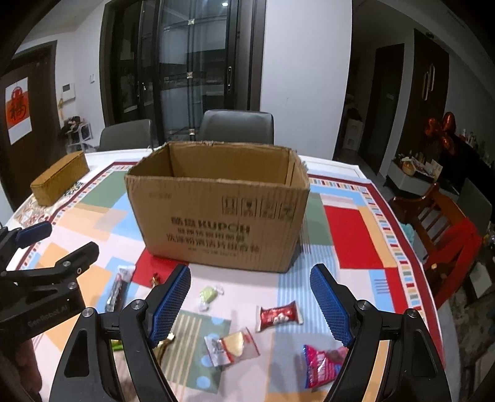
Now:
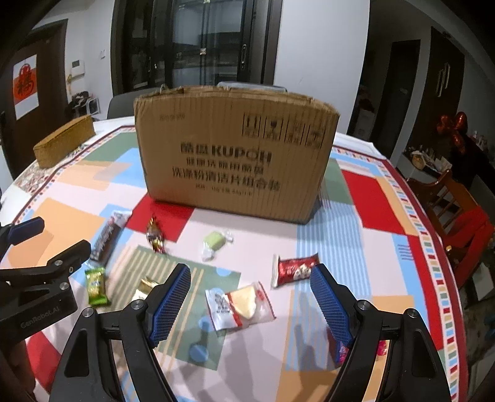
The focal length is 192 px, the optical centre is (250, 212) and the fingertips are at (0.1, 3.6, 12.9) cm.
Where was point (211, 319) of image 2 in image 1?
[210, 358]
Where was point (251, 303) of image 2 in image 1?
[240, 344]
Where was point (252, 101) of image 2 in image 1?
[228, 186]
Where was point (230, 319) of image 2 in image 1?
[225, 357]
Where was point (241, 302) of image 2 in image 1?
[232, 344]
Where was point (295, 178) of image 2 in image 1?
[272, 243]
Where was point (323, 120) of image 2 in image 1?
[293, 197]
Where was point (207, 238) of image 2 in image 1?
[202, 293]
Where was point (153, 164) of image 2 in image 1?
[149, 230]
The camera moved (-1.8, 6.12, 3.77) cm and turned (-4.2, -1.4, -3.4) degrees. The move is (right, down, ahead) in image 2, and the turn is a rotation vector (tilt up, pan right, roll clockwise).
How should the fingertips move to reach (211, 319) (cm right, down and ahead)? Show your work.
Same point in image 1: (210, 358)
Lens distortion: too large to triangulate
Depth ≈ 15.2 cm
Right of the camera ≈ -3.5 cm
Down from the camera ≈ 9.7 cm
From the fingertips = (right, down, depth) − fingertips = (-3.5, 9.7, 15.2) − (0.1, 3.6, 12.9) = (-3.6, 6.1, 2.3) cm
Is that point where the fingertips would close? no
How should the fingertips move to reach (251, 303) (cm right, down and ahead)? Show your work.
Same point in image 1: (240, 344)
Lens distortion: too large to triangulate
Depth ≈ 16.6 cm
Right of the camera ≈ 0.1 cm
Down from the camera ≈ 8.5 cm
From the fingertips = (right, down, depth) − fingertips = (0.1, 8.5, 16.6) − (0.1, 3.6, 12.9) = (0.0, 4.9, 3.7) cm
Is that point where the fingertips would close? no
